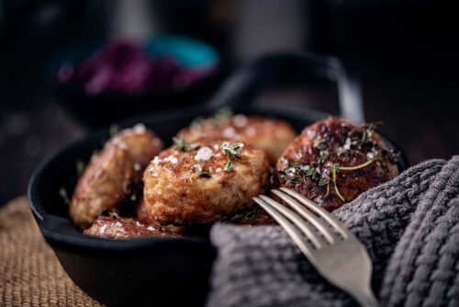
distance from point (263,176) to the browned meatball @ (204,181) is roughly 3 centimetres
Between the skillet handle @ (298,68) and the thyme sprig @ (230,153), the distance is 18 centimetres.
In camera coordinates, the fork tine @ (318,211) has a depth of 33 centimetres.
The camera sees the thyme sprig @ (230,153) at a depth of 36 centimetres.
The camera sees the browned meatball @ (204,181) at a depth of 34 centimetres.
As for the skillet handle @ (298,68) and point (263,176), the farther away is the skillet handle @ (298,68).
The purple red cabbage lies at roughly 59 centimetres from the camera.
